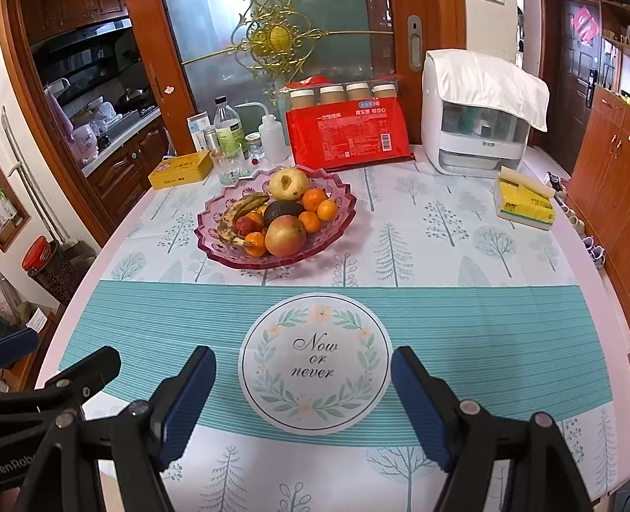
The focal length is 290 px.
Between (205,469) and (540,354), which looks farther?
(540,354)

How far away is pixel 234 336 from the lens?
385 mm

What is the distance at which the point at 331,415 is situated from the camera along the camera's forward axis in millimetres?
297

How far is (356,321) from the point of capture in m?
0.383

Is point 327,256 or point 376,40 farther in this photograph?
point 376,40

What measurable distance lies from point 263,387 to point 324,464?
4.98 inches

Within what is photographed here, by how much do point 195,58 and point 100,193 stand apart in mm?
1027

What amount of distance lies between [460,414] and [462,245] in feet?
1.480

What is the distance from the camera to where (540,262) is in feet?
1.338

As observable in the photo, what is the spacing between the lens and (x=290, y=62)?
2.091 ft

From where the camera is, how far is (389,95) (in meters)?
0.580

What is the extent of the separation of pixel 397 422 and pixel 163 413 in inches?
11.69

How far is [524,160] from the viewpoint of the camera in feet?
2.195

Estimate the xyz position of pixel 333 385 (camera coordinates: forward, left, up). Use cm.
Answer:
(32.3, -2.4, -15.9)

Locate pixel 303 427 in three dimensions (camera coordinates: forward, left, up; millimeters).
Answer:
(289, 12, -201)

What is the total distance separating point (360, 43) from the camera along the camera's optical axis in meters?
0.588

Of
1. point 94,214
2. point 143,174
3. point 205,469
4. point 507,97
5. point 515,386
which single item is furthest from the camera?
point 143,174

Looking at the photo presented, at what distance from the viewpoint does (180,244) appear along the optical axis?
541 millimetres

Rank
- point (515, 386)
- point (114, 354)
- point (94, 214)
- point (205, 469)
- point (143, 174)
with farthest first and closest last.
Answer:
point (143, 174) → point (94, 214) → point (515, 386) → point (205, 469) → point (114, 354)

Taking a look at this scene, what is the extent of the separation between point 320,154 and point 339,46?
334mm

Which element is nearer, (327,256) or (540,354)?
(540,354)

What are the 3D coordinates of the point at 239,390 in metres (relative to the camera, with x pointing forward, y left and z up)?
(0.327, 0.097, -0.173)

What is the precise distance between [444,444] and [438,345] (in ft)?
1.032
